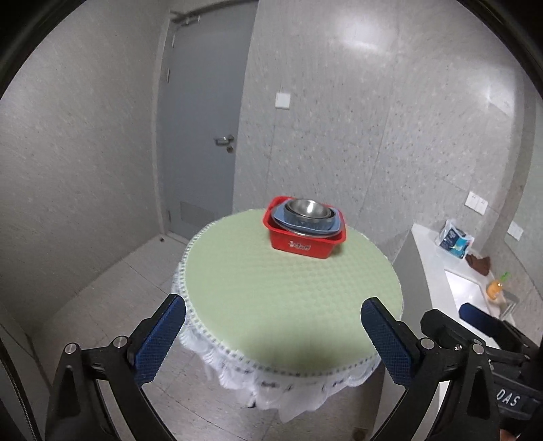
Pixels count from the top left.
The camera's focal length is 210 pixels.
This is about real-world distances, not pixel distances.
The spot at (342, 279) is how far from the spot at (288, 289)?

roughly 14 cm

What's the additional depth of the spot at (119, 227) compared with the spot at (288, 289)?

roughly 107 cm

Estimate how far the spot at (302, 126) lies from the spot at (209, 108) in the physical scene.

roughly 65 cm

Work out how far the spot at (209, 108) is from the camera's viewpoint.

roughly 118 cm

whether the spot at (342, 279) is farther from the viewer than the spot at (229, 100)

no

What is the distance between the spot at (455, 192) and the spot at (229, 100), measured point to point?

roughly 133 cm

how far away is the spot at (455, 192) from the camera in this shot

roughly 73 cm

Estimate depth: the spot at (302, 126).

roughly 97 cm

